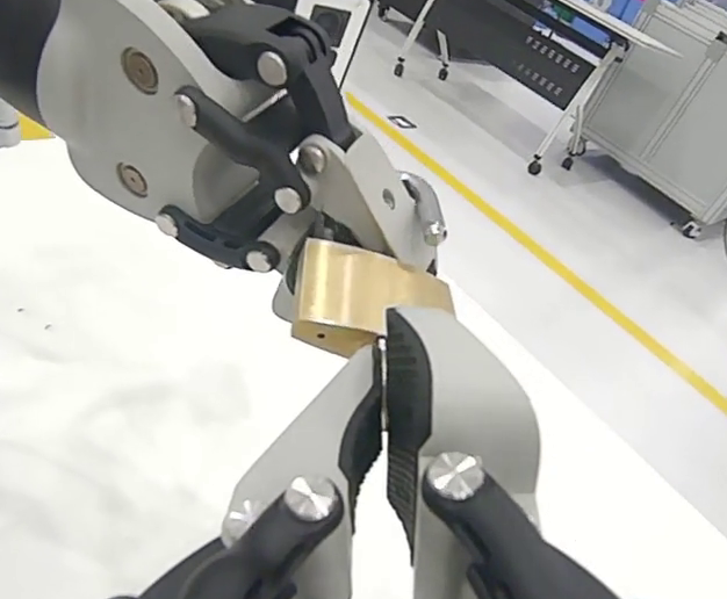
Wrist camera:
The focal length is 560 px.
How far apart are point 361,278 and point 502,438 in real space, point to point?
A) 106 mm
B) 69 mm
-> B) 69 mm
Find the distance between point 581,423 and the camera.
A) 454 mm
B) 207 mm
C) 998 mm
D) 94 mm
-> A) 454 mm
What is the direct line distance between point 117,404 and point 420,156?
A) 763 mm
B) 411 mm
C) 1415 mm
D) 2625 mm
-> D) 2625 mm
Is point 361,278 nearer than 300 mm to the camera or not?
A) Yes
B) No
-> A) Yes
Tell me the distance from the viewpoint to point 420,156.
A) 2806 mm
B) 1717 mm
-> A) 2806 mm
Which object has the greater depth, point 409,28 or point 128,540?
A) point 409,28
B) point 128,540
-> A) point 409,28
